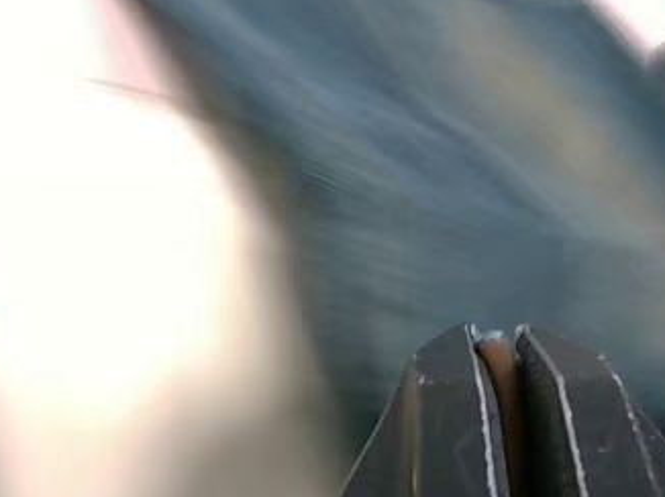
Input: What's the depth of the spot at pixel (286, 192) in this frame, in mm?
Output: 161 mm
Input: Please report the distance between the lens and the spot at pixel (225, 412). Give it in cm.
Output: 12.2 cm
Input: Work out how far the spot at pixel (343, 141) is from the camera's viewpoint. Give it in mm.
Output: 170 mm
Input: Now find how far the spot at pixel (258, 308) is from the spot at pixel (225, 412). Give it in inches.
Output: 0.9 in
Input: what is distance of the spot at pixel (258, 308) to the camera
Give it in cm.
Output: 14.0 cm
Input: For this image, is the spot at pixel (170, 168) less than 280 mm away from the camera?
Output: Yes
